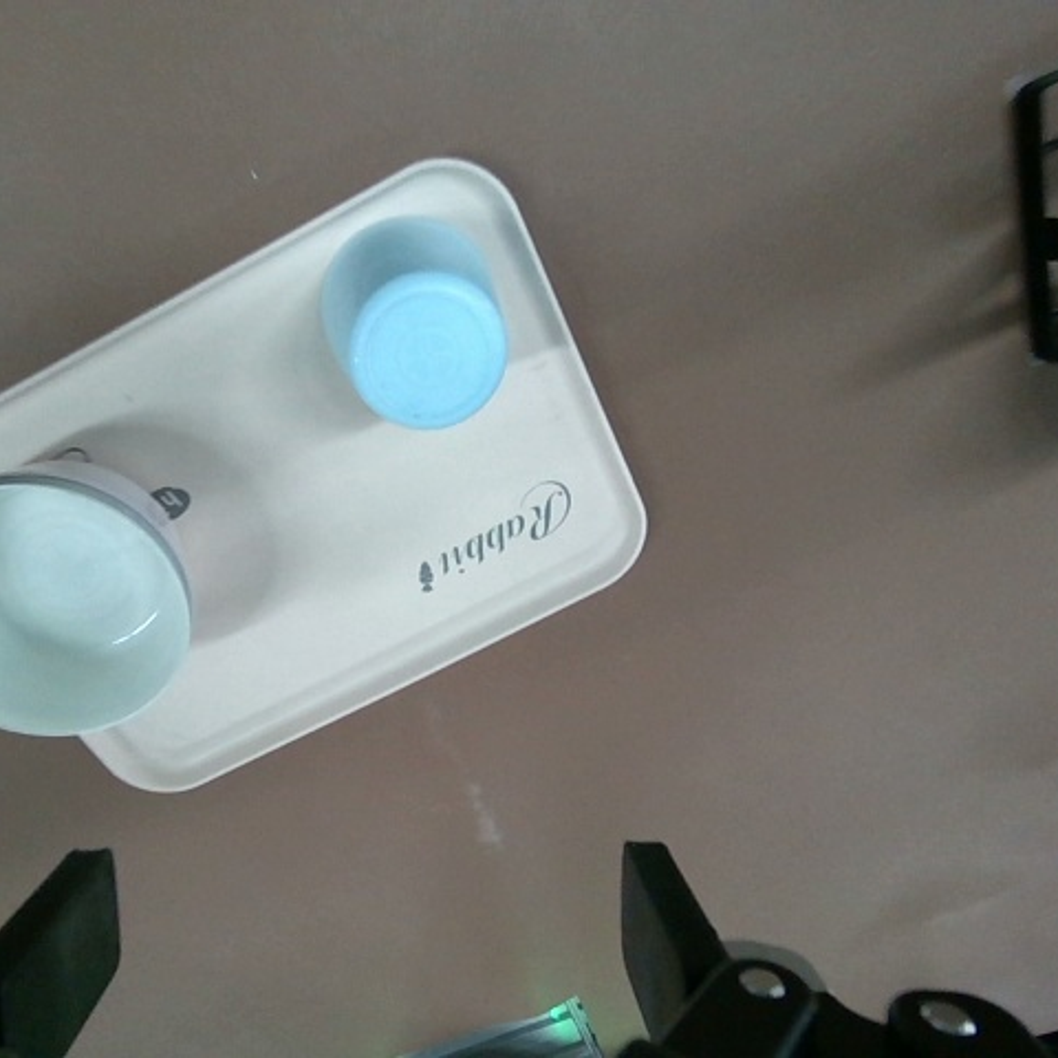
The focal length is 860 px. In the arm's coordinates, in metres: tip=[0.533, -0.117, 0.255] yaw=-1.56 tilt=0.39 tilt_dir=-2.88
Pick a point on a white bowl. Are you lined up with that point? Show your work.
White bowl: at (45, 600)
Where the gripper would land: (346, 429)
Gap right in the picture ≈ -0.144 m
Gap up in the picture ≈ -0.068 m
Picture right, in the arm's axes = (cos(yaw), sin(yaw)) = (cos(-1.56), sin(-1.56)) = (0.011, -1.000)
Picture up, in the arm's axes = (-sin(yaw), cos(yaw)) = (1.000, 0.011)
Move = gap right · picture right + gap up · picture up = -0.144 · (0.011, -1.000) + (-0.068) · (1.000, 0.011) = (-0.070, 0.143) m
Goal = tip + move = (0.533, -0.117) + (-0.070, 0.143) = (0.463, 0.026) m
Distance to move = √((-0.070)² + 0.143²) = 0.159 m
Lined up (within 0.02 m)? 0.159 ≥ 0.02, so no
